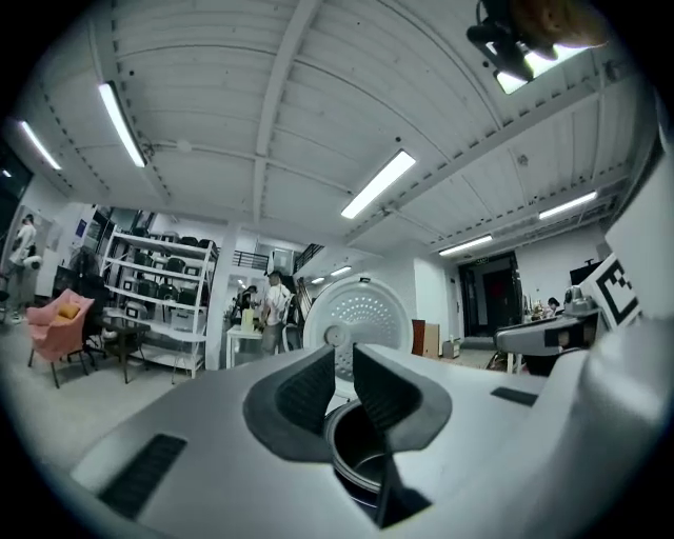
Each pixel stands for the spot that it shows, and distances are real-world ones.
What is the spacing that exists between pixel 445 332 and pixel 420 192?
354.5 centimetres

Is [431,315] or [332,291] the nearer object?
[332,291]

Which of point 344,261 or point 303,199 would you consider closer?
point 303,199

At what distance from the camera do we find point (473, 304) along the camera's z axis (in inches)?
165.31

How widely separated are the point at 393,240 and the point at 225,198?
3606 mm

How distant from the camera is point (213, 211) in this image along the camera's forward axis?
7.930 ft

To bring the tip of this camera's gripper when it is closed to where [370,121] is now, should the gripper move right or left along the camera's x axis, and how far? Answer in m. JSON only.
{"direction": "right", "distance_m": 0.287}

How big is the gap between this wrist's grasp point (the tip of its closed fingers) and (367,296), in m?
0.264

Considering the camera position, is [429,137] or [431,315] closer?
[429,137]

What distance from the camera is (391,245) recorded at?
12.933 ft

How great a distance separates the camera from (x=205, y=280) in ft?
6.619

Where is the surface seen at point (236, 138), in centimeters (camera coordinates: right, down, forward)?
(-120.7, -150.0, 133.3)

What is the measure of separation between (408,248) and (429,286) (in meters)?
1.036

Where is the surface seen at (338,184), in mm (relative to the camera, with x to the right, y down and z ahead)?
(-31, -1199, 2137)

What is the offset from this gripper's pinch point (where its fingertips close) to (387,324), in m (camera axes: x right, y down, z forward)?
(0.104, 0.086, 0.254)

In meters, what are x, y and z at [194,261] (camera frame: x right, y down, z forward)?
(-2.330, -0.096, 1.999)

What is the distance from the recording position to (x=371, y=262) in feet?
15.219

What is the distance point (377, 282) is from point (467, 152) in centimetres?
219.0

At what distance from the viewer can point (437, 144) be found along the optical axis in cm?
135.9

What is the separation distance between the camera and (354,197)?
1841mm

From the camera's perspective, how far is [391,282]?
3.837 meters

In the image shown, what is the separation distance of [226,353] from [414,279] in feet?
11.800

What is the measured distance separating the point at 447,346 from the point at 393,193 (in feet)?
11.930

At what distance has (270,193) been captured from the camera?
2315 mm

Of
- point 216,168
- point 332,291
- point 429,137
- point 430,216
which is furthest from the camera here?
point 430,216

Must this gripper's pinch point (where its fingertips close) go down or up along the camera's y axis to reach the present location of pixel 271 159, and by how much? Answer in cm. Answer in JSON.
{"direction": "up", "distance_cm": 140.9}

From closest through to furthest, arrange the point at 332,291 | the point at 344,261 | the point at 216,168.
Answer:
the point at 332,291
the point at 216,168
the point at 344,261
